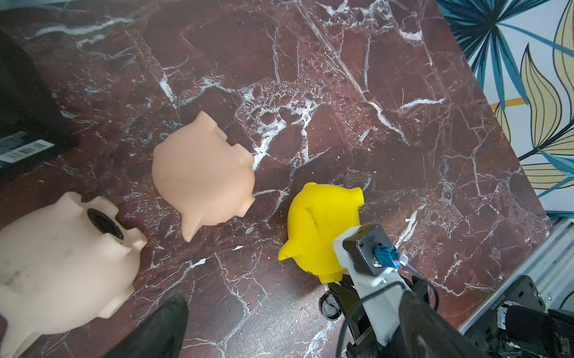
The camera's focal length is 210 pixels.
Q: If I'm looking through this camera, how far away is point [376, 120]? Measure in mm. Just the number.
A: 410
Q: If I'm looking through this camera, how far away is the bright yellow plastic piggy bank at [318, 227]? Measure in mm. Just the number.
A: 255
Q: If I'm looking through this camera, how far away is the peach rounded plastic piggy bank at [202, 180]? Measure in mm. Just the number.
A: 221
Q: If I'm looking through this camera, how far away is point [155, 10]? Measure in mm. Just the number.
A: 345
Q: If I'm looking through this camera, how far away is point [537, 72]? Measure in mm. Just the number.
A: 456
